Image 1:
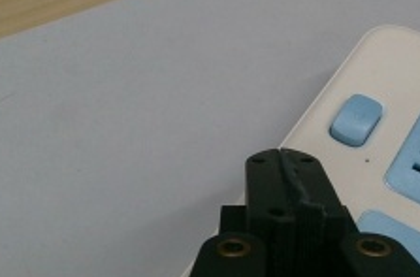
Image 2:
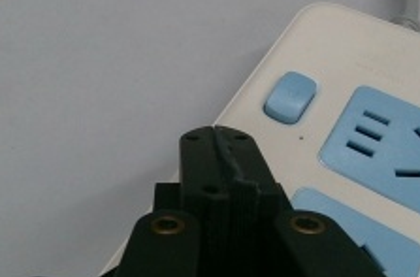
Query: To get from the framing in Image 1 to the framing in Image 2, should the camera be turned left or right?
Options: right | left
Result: right
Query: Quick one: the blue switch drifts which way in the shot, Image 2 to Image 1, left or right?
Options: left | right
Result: right
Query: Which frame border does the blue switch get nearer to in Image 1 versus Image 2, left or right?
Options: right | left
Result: right
